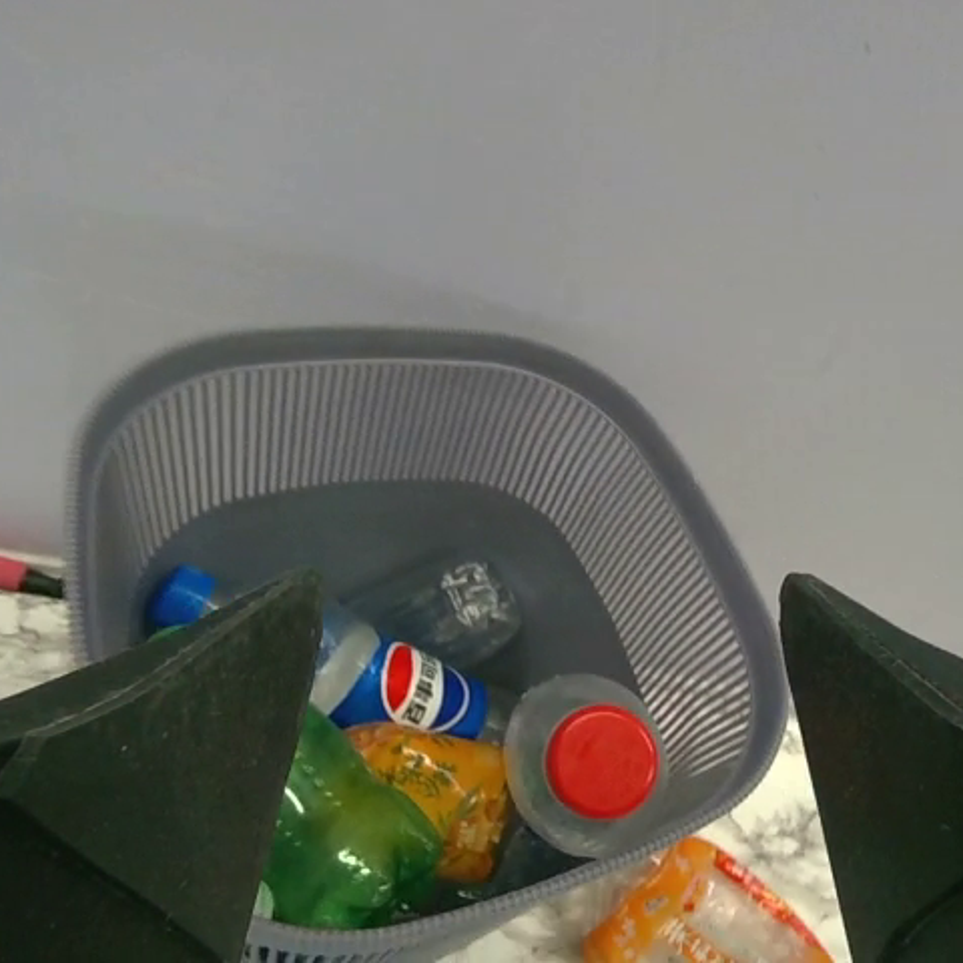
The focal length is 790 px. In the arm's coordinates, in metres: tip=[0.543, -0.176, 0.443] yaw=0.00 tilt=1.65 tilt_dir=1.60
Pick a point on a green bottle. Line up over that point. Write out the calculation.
Green bottle: pixel (354, 847)
Where the gripper would land: (362, 913)
Offset right in the image ≈ -0.008 m
Offset up in the image ≈ 0.023 m
Image right, in the arm's axes = (cos(yaw), sin(yaw)) = (cos(0.00), sin(0.00)) = (1.000, 0.000)
Image up, in the arm's axes = (-sin(yaw), cos(yaw)) = (0.000, 1.000)
Move = offset right × image right + offset up × image up = -0.008 × (1.000, 0.000) + 0.023 × (0.000, 1.000) = (-0.008, 0.023) m
Target = tip + move = (0.543, -0.176) + (-0.008, 0.023) = (0.535, -0.153) m
Distance to move = √((-0.008)² + 0.023²) = 0.024 m
Lined up before the move (within 0.02 m)? 0.024 ≥ 0.02, so no
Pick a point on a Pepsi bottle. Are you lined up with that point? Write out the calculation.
Pepsi bottle: pixel (372, 677)
Where the gripper would land: (362, 913)
Offset right in the image ≈ -0.012 m
Offset up in the image ≈ 0.119 m
Image right, in the arm's axes = (cos(yaw), sin(yaw)) = (cos(0.00), sin(0.00)) = (1.000, 0.000)
Image up, in the arm's axes = (-sin(yaw), cos(yaw)) = (0.000, 1.000)
Move = offset right × image right + offset up × image up = -0.012 × (1.000, 0.000) + 0.119 × (0.000, 1.000) = (-0.012, 0.119) m
Target = tip + move = (0.543, -0.176) + (-0.012, 0.119) = (0.531, -0.057) m
Distance to move = √((-0.012)² + 0.119²) = 0.120 m
Lined up (within 0.02 m)? 0.120 ≥ 0.02, so no
